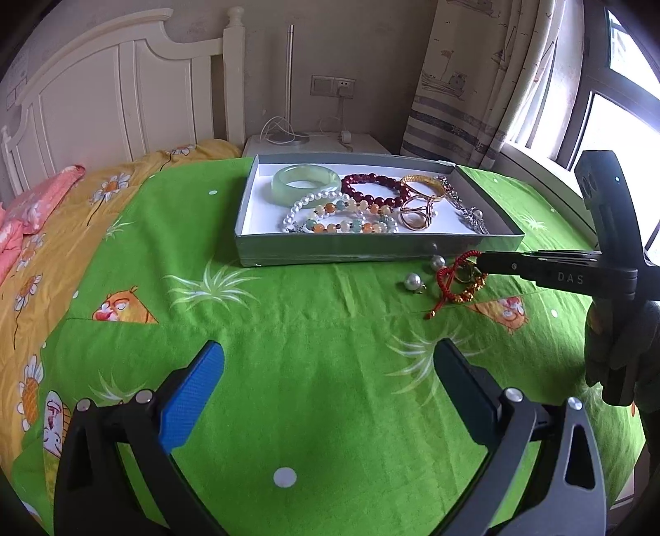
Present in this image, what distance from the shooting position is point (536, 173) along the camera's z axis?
17.57 inches

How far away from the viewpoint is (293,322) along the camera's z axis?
0.168m

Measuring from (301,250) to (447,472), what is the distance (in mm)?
185

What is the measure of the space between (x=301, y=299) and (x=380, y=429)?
10.4cm

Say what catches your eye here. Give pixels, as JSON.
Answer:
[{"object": "window", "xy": [619, 103]}]

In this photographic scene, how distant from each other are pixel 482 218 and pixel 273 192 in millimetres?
263

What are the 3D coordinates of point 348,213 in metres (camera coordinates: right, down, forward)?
(0.019, -0.057, 0.245)

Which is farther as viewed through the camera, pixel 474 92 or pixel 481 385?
pixel 474 92

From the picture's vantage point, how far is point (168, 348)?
0.466 ft

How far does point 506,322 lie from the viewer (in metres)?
0.178

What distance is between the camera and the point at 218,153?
74.9 centimetres

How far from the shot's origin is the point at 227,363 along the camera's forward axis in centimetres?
14.3

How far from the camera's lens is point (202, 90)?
68.8 centimetres

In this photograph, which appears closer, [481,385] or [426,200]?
[481,385]

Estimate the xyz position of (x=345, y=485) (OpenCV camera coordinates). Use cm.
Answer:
(0.9, 11.3, 9.9)

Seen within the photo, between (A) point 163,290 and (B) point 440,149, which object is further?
(B) point 440,149

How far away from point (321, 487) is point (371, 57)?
117.7cm

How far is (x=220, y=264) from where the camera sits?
199 mm
